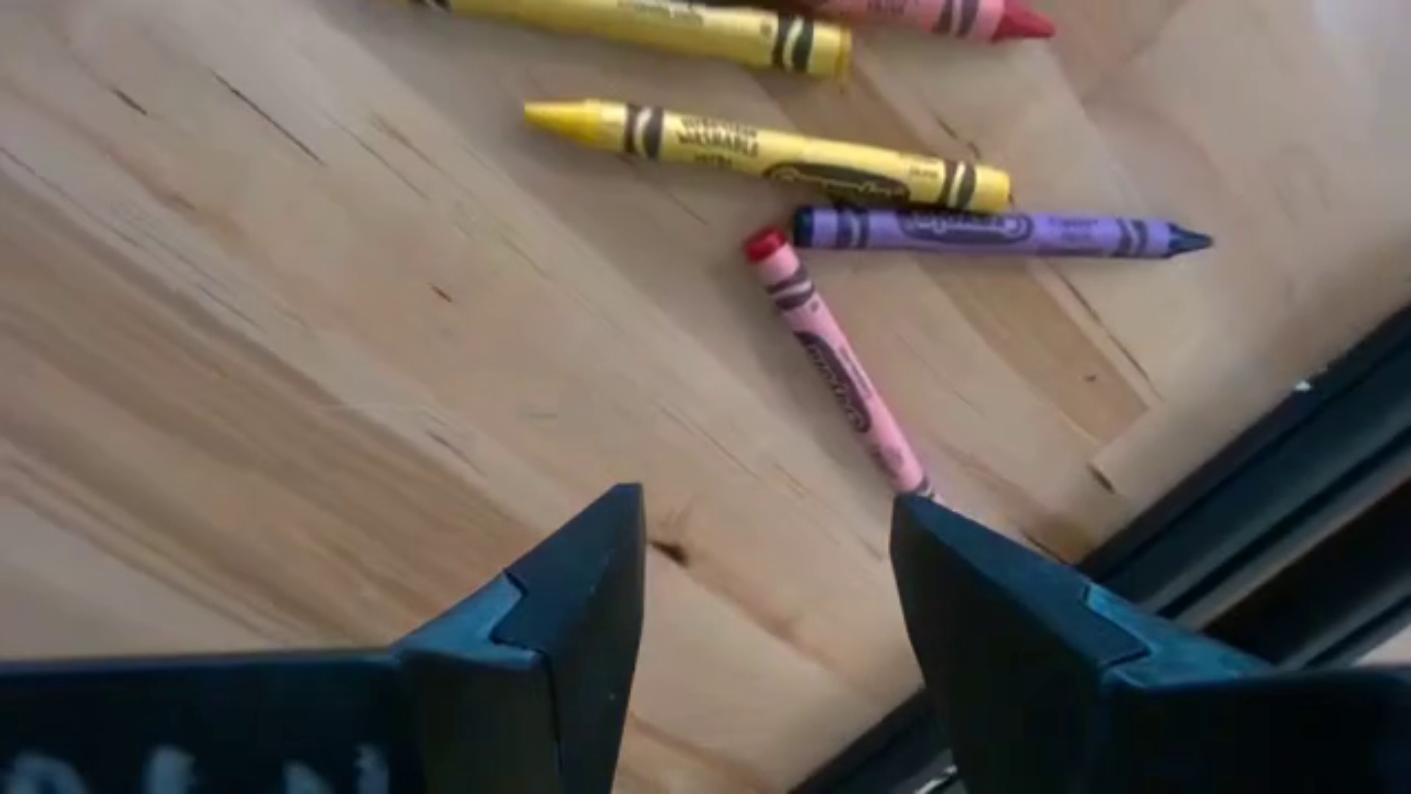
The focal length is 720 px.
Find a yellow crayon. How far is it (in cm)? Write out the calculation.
Location: (865, 173)
Opposite edges: (524, 112), (1009, 197)
Size in pixels = sqrt((1009 - 524)^2 + (197 - 112)^2) = 492 px
Real size ≈ 9.3 cm
Distance from the camera = focal length * real size / size in pixels = 720 * 9.3 / 492 = 13.6 cm
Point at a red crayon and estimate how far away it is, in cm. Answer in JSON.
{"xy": [781, 272], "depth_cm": 14.2}
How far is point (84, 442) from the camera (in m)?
0.142
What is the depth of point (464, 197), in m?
0.132
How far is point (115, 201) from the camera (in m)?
0.125
